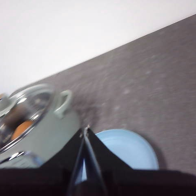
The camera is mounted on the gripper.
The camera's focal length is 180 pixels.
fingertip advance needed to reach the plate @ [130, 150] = 17.9 cm.
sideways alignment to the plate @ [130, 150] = Right 8.9 cm.
